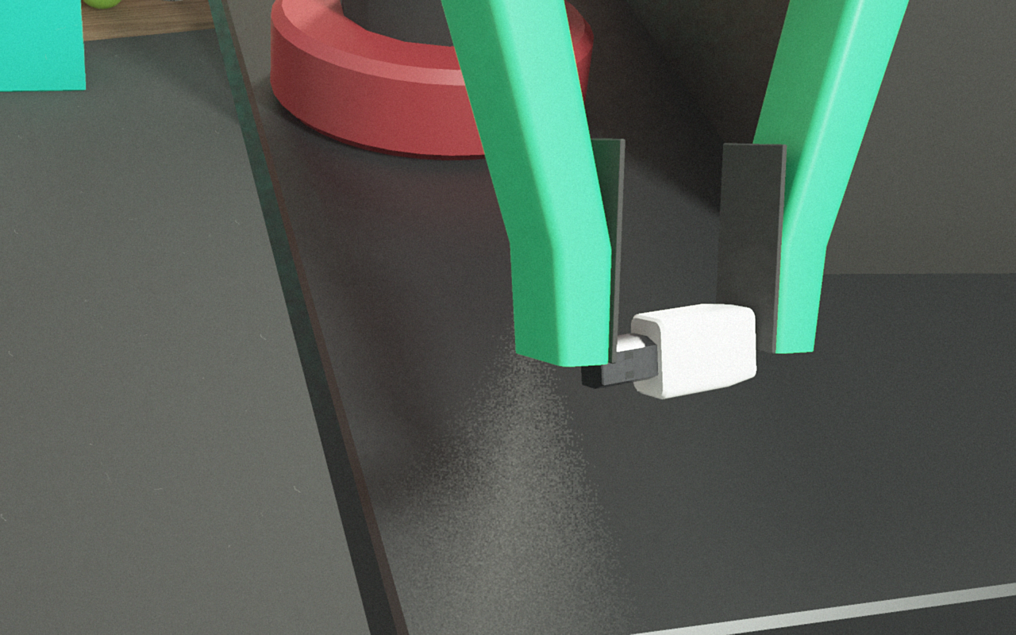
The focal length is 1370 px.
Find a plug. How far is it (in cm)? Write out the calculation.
Location: (682, 352)
Opposite edges: (662, 310), (675, 396)
Size in the image = sqrt((675 - 662)^2 + (396 - 310)^2) = 87 px
True size ≈ 1.6 cm
Depth = focal length * true size / size in the image = 1370 * 1.6 / 87 = 25.2 cm
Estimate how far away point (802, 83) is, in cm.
25.6
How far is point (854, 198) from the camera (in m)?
0.440
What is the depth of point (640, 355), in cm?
24.4
